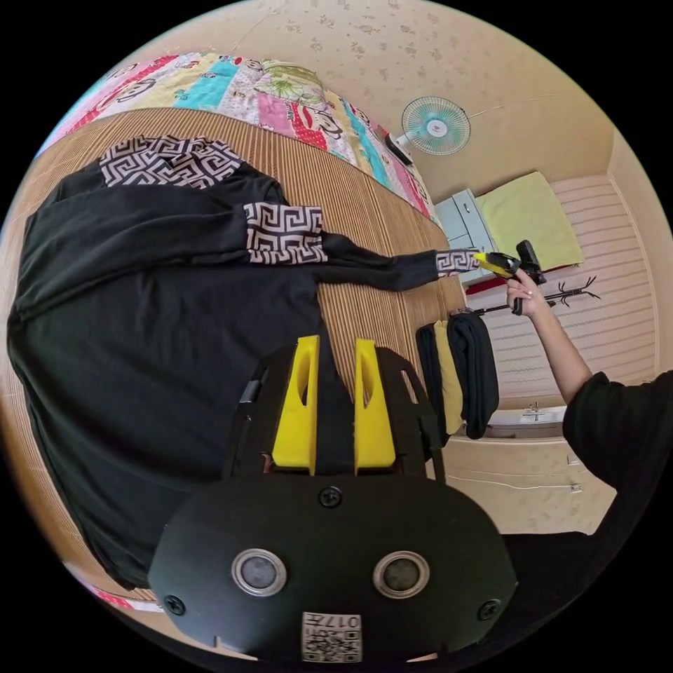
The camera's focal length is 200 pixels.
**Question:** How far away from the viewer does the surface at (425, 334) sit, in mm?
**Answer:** 393 millimetres or so.

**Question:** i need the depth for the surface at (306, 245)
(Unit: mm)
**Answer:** The surface at (306, 245) sits about 233 millimetres away.

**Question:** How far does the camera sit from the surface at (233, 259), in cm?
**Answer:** The depth is 17.1 centimetres.

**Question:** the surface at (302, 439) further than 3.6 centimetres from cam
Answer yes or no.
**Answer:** yes

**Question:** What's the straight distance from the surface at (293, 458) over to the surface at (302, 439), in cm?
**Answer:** Somewhere around 0.8 centimetres.

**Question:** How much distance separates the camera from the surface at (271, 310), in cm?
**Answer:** Somewhere near 19.7 centimetres.

